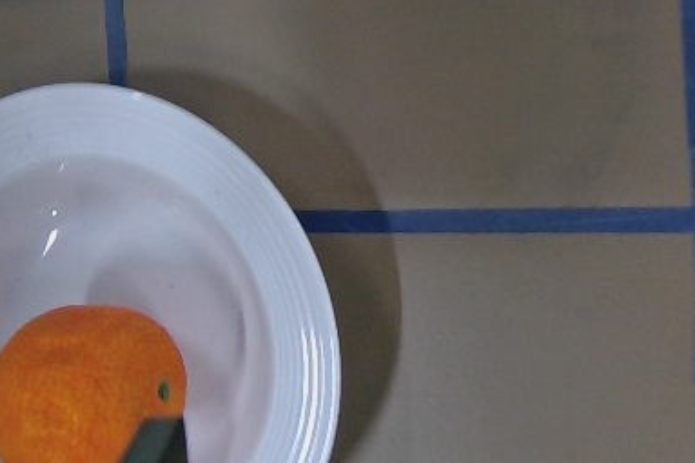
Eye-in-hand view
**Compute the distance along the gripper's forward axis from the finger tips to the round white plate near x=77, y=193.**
0.211 meters

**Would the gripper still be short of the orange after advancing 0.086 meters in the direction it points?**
Yep

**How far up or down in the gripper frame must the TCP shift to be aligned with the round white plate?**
Up 0.006 meters

